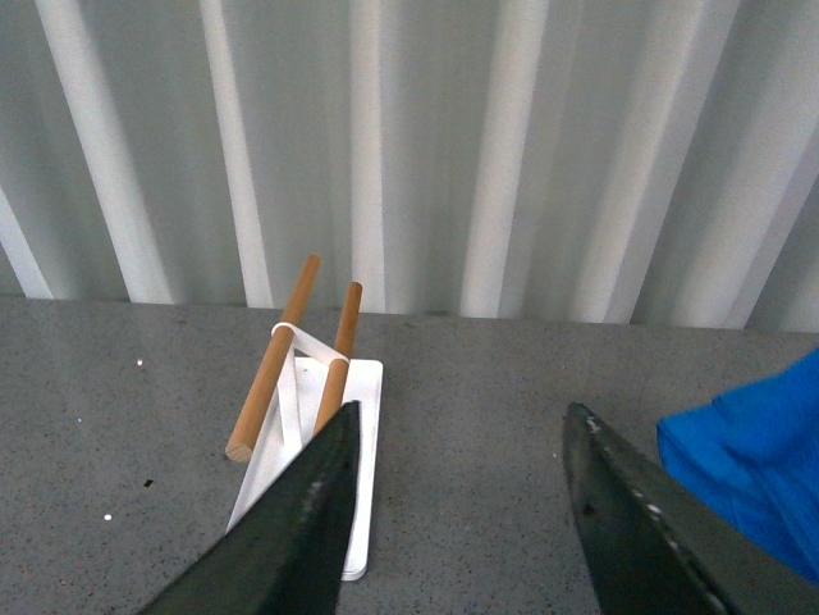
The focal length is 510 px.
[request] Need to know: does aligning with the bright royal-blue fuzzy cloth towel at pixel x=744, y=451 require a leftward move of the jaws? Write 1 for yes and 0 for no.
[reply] 0
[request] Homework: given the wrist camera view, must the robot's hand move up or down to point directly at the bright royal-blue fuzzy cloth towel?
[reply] down
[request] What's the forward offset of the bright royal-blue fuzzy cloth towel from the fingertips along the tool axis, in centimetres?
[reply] about 17.8 centimeters
